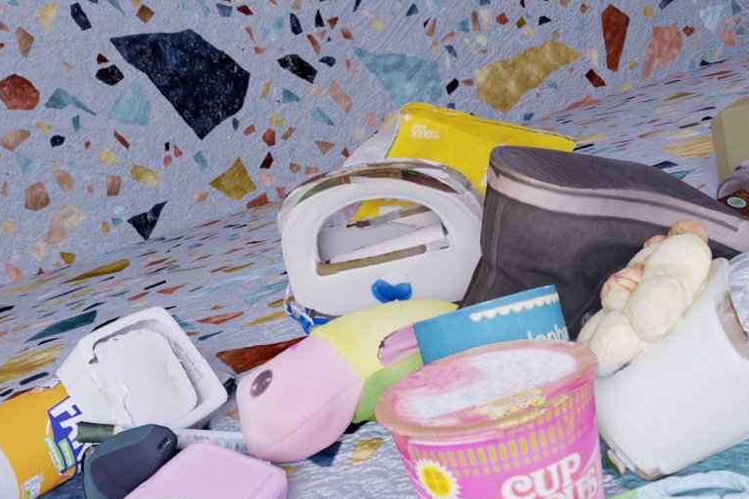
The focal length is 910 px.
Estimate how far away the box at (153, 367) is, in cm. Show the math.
Edges: (57, 376), (217, 376)
Actual size across the view ≈ 12.9 cm
Apparent size = 217 - 57 = 160 px
Distance from the camera = focal length · actual size / apparent size = 910 · 12.9 / 160 = 73.4 cm
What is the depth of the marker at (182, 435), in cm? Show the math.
Edges: (76, 431), (245, 443)
Actual size across the view ≈ 12.7 cm
Apparent size = √((245 - 76)² + (443 - 431)²) = 169 px
Distance from the camera = focal length · actual size / apparent size = 910 · 12.7 / 169 = 68.4 cm
